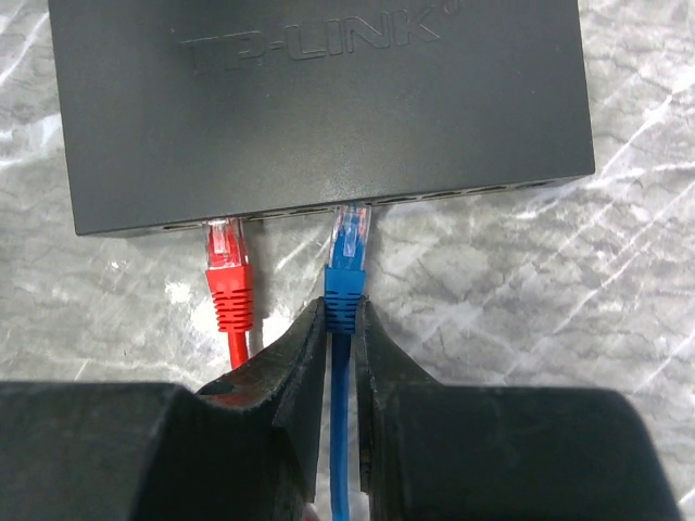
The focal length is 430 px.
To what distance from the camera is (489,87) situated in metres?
0.13

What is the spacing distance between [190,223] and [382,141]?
6.5cm

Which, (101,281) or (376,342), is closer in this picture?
(376,342)

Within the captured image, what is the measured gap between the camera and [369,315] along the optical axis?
12.6 cm

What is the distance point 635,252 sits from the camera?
0.480 ft

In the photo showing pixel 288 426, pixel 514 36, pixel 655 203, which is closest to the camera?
pixel 288 426

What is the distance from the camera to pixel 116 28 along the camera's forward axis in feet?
0.43

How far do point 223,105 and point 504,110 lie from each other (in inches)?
3.34

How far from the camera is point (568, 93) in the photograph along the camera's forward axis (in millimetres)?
124

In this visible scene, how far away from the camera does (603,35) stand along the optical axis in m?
0.15

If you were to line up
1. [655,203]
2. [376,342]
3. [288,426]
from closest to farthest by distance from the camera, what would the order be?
[288,426]
[376,342]
[655,203]

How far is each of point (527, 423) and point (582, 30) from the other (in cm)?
16.0

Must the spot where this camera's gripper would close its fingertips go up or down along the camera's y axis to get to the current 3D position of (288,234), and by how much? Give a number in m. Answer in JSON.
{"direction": "up", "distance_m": 0.027}

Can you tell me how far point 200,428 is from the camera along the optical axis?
0.04 metres

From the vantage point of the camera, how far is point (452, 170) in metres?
0.13

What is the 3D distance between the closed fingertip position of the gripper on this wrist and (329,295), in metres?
0.01

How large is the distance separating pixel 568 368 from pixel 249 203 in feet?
0.40

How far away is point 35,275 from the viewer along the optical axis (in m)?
0.16

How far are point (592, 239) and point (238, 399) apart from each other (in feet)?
0.43

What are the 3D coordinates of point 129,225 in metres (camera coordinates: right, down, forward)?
(-0.071, -0.010, 0.133)

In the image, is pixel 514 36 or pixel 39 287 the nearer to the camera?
pixel 514 36

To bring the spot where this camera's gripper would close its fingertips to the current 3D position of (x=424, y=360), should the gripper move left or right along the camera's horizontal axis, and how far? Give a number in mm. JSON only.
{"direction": "right", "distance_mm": 30}

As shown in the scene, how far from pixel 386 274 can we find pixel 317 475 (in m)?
0.08

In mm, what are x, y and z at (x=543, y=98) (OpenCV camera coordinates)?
(55, -47, 125)

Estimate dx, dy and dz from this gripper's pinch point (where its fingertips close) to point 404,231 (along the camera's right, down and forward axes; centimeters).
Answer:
(2.3, -2.8, 0.2)

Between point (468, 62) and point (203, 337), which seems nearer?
point (468, 62)

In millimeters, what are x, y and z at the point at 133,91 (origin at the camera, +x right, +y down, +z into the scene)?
(-69, -52, 132)
